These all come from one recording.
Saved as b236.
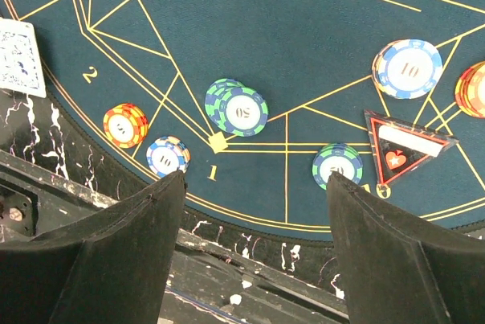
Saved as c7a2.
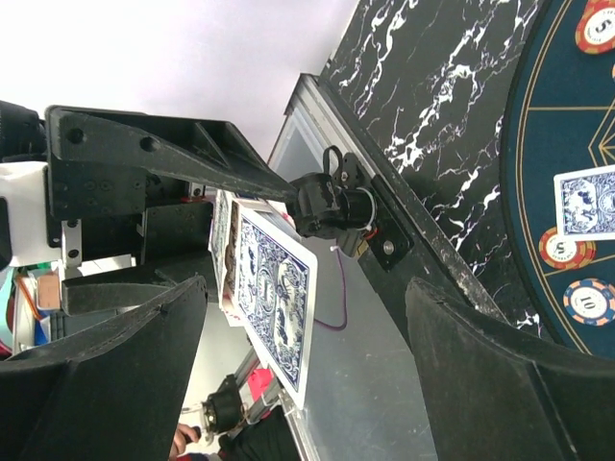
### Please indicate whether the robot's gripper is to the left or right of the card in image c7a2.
Left.

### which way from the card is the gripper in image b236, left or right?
Right.

